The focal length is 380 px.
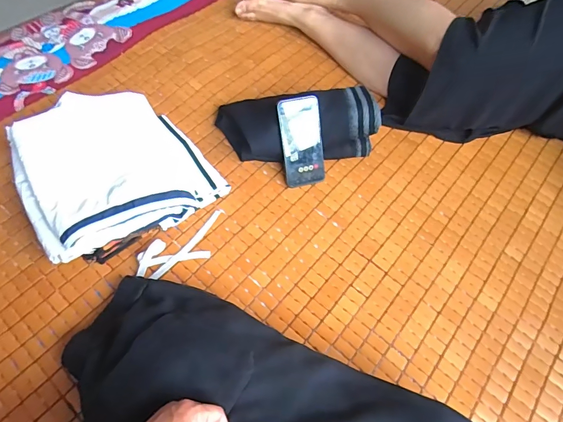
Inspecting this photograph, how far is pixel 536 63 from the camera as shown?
26.01 inches

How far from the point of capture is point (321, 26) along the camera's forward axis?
913 mm

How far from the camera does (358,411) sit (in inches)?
16.72

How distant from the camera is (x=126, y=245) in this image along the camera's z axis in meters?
0.644

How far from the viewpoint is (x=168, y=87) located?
85.6 cm

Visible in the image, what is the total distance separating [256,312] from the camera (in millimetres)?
604

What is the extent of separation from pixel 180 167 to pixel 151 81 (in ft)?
0.986

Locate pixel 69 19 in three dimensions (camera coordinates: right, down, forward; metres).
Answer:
(-0.534, -0.485, 0.947)

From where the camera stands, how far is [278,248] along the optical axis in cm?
66.6

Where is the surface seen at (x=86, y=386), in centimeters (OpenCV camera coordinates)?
(-23.9, 21.5, 45.8)

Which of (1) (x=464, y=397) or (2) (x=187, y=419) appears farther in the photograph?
(1) (x=464, y=397)

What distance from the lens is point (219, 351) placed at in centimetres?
45.4

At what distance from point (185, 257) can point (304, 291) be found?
21.1 centimetres

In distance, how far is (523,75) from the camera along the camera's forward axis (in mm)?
678

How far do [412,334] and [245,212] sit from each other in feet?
1.159

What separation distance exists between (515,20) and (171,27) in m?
0.752

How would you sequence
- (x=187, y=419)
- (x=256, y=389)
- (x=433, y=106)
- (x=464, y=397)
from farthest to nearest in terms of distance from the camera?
(x=433, y=106) → (x=464, y=397) → (x=256, y=389) → (x=187, y=419)

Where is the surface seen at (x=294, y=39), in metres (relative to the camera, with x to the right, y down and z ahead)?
(0.034, -0.446, 0.971)

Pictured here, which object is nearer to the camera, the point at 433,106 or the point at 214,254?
the point at 214,254

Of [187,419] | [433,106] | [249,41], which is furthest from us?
[249,41]

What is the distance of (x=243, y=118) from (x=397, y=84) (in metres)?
0.362

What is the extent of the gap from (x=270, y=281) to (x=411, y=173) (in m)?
0.380

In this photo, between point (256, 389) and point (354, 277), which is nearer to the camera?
point (256, 389)
